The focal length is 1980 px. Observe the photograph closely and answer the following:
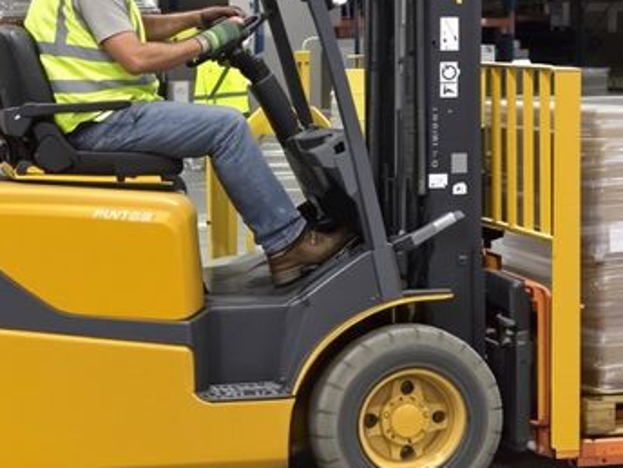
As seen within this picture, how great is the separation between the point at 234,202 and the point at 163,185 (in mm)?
203

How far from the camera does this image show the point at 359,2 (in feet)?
19.3

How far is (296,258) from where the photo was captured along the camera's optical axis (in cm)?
544

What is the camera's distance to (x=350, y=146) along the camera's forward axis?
5.26 meters

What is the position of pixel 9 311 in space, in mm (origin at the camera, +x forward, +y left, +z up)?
(5109, 769, -196)

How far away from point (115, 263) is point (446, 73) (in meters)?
1.06

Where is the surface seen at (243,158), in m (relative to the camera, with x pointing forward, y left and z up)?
(5.36, 0.18, 0.20)

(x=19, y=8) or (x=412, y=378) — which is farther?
(x=19, y=8)

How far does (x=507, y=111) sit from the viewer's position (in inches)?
222

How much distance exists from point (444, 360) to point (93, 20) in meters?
1.29

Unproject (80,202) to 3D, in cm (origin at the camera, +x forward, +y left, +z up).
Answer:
(514, 59, 8)

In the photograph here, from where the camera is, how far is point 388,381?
5.30 metres

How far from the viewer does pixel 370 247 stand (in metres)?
5.30

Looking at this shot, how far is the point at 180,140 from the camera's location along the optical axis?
207 inches

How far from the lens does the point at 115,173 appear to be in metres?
5.28

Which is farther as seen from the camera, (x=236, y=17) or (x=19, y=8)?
(x=19, y=8)

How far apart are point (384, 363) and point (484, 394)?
30cm

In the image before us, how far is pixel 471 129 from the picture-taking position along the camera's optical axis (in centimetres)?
547

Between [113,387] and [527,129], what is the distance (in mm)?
1345

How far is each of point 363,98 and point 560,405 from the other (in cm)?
114
